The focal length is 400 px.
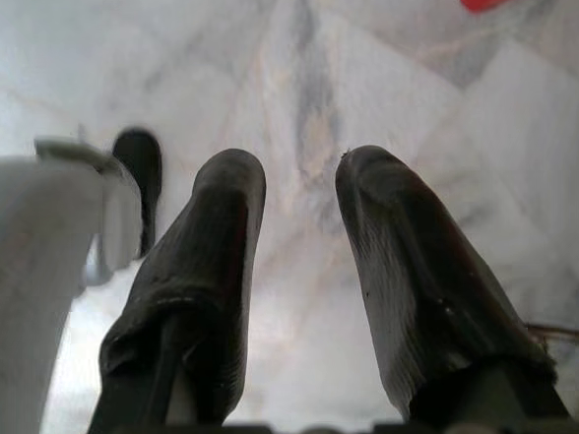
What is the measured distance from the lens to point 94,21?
0.540 meters

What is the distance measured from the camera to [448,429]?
6.3 cm

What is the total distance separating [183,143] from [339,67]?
266mm

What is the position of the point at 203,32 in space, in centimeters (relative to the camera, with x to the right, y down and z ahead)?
(-12.4, -26.5, 56.9)

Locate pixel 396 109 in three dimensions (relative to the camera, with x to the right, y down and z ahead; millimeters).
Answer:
(174, -175, 646)

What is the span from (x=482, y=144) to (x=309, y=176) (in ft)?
1.101

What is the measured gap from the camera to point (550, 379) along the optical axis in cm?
7.3

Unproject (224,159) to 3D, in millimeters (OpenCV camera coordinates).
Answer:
(-14, -13, 87)

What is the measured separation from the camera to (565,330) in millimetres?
853

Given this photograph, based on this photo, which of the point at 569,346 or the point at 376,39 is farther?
the point at 569,346

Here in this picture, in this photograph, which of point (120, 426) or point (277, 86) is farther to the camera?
point (277, 86)

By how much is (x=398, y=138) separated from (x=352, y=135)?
0.082m

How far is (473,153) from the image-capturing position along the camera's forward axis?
0.712 meters

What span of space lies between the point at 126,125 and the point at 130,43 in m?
0.113

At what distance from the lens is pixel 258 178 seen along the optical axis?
90 mm

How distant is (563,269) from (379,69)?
60.1cm

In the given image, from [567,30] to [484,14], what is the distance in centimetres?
20.7

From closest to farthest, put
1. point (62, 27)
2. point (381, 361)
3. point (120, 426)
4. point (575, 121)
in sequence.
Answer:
1. point (120, 426)
2. point (381, 361)
3. point (62, 27)
4. point (575, 121)

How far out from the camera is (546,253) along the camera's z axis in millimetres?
832

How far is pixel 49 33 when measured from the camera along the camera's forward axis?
53.2 cm

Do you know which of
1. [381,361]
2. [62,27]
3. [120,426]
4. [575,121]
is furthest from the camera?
[575,121]

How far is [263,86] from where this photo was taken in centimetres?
59.8

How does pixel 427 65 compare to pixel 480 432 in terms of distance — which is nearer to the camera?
pixel 480 432
